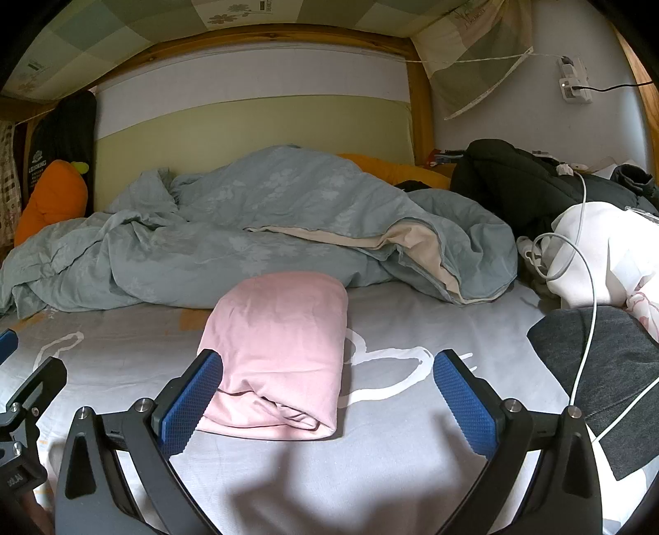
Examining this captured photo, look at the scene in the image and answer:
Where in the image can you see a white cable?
[588, 342]

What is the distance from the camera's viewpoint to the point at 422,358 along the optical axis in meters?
0.220

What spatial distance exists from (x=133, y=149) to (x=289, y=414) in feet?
3.647

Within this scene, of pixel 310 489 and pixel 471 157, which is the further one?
pixel 471 157

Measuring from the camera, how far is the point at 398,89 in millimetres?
887

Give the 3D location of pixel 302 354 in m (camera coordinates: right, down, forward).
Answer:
(-0.020, 0.058, 0.184)

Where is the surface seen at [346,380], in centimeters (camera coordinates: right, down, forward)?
(1.6, 9.2, 21.2)

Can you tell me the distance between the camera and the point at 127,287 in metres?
0.363

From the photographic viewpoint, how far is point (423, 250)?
334 millimetres

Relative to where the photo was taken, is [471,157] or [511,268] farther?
[471,157]

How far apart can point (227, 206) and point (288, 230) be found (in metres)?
0.261

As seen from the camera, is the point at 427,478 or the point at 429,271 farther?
the point at 429,271

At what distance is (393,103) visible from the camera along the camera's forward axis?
0.909 meters

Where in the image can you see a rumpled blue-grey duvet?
(247, 231)

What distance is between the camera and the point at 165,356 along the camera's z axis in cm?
24.8

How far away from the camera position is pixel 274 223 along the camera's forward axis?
1.619 ft

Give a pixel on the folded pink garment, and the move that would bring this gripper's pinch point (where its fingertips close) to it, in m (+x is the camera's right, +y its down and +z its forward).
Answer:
(284, 350), offset (-0.035, 0.020, 0.059)

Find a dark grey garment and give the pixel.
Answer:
(610,379)

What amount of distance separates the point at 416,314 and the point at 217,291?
0.934ft

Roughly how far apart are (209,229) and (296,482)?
0.433 metres

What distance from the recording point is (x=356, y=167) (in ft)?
1.929
